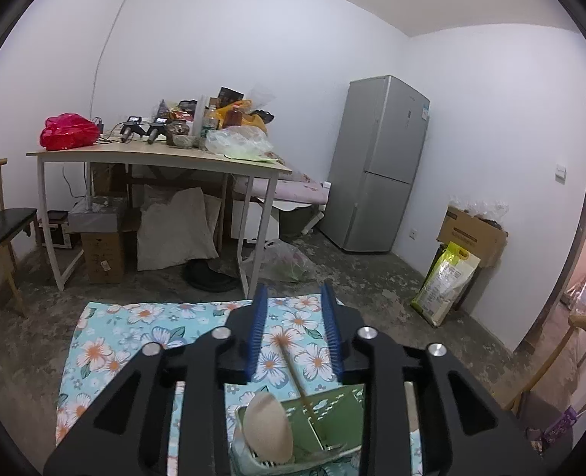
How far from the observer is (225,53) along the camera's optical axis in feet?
4.923

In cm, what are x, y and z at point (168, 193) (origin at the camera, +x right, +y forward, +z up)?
(-77.7, 129.4, 27.1)

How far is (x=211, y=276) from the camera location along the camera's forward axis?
1307mm

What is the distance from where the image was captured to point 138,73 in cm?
131.0

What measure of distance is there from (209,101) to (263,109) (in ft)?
1.608

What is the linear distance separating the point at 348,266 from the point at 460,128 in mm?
1609

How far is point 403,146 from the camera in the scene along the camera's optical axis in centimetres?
177.8

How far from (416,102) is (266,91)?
1320 mm

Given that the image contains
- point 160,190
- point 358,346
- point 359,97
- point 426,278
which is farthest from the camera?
point 359,97

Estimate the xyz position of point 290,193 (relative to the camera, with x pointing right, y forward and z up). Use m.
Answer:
(-0.017, 1.887, 0.360)

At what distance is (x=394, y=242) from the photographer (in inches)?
91.47

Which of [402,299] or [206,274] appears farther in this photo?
[402,299]

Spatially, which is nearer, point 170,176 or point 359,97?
point 170,176

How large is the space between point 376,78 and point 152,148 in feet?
6.044

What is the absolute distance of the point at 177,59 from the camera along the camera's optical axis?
1.385m

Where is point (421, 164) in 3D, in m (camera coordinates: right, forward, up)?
(1.265, 1.970, 0.712)

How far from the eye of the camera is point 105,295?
2.895 ft

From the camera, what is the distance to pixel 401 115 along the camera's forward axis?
1.639m

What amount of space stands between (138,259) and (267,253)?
78.7 centimetres

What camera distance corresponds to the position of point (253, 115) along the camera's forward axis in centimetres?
160.4

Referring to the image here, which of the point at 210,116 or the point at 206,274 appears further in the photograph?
the point at 206,274

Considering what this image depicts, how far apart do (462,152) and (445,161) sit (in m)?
0.203

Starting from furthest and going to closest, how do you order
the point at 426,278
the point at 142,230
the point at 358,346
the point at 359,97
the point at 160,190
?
the point at 359,97 > the point at 426,278 > the point at 160,190 > the point at 142,230 > the point at 358,346
